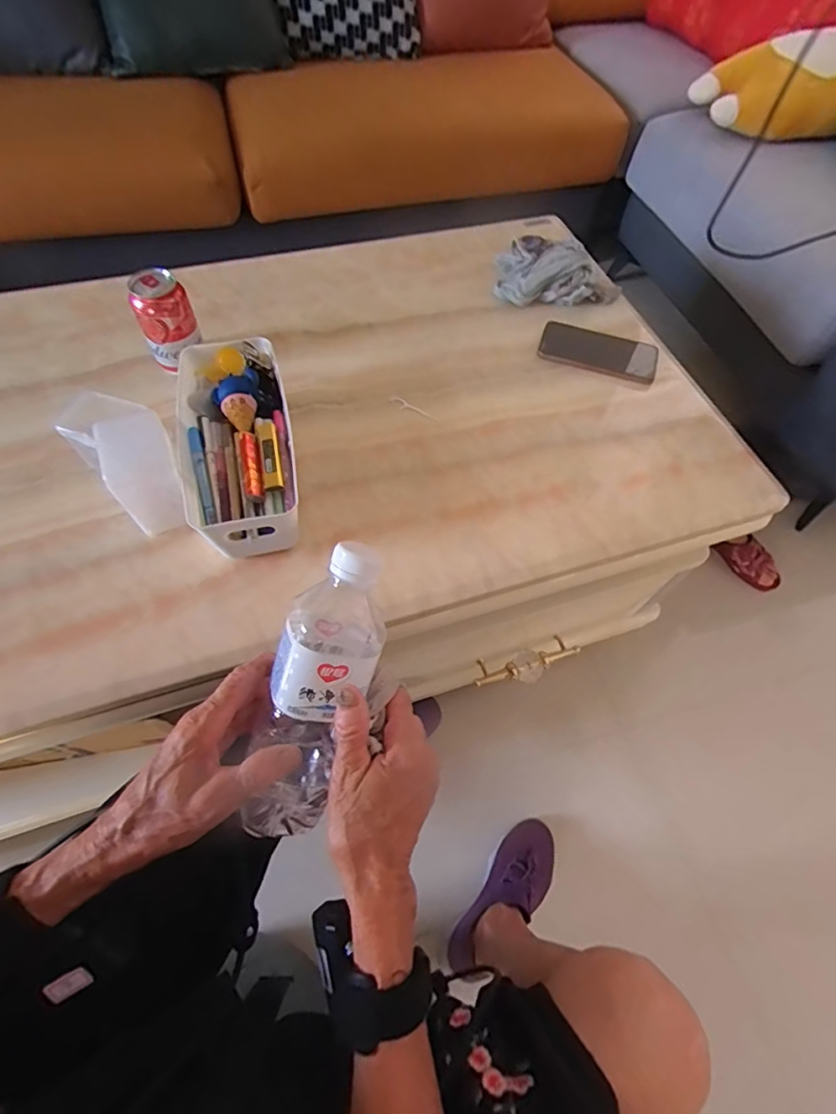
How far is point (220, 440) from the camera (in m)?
0.52
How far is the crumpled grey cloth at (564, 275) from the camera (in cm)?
78.9
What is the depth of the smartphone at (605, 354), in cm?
72.1
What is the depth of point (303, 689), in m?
0.33
